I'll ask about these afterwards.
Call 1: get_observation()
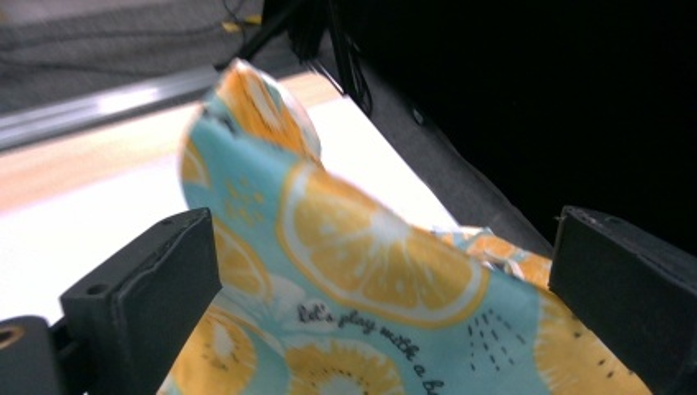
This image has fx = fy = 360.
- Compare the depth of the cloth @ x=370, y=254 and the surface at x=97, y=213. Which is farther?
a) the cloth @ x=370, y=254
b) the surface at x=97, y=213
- b
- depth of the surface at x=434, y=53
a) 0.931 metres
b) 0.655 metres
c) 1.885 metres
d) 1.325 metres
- d
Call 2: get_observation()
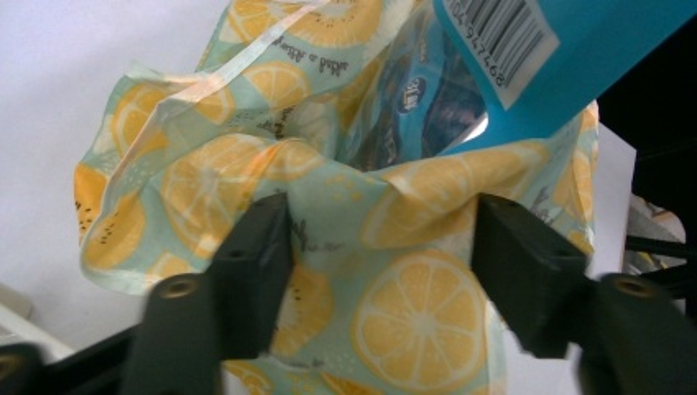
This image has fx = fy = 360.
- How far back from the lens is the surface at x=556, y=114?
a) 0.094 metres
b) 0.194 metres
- a
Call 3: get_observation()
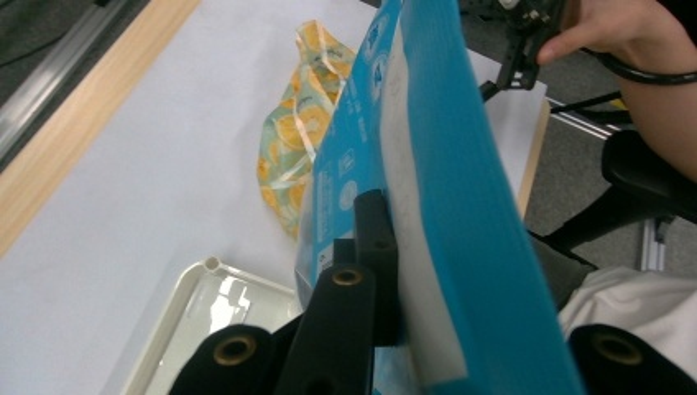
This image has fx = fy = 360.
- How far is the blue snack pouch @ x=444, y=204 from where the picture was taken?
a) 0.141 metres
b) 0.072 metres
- b
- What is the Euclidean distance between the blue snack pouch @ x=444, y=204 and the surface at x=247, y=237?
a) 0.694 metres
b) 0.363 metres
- b
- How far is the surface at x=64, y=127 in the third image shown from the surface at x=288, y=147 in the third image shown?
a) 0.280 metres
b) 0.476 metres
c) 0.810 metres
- a
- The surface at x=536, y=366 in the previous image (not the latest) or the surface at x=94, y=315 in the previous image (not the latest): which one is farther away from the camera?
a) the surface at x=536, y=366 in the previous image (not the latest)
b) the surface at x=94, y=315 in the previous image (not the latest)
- a
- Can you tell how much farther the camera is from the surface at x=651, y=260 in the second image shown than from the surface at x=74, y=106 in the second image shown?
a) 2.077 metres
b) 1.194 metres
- b
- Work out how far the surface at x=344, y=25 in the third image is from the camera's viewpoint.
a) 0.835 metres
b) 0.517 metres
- b
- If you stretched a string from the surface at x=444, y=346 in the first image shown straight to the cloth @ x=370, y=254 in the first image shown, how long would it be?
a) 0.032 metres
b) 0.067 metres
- a
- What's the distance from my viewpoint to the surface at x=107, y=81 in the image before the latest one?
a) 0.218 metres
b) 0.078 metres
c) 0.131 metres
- a
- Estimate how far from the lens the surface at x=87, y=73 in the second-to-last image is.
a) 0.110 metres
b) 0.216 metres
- b
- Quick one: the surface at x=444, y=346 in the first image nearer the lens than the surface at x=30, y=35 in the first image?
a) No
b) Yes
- b
